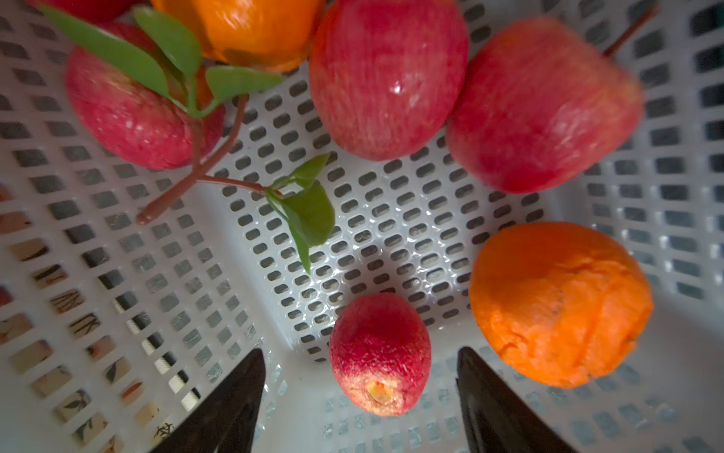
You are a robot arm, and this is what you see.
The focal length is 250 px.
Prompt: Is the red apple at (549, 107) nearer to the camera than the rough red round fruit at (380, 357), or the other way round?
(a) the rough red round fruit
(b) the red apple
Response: b

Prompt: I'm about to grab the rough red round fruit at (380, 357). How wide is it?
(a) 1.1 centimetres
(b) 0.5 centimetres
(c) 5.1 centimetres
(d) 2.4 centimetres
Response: c

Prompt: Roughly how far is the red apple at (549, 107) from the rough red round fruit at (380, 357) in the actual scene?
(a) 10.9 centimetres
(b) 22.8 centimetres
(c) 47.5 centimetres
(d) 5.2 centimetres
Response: a

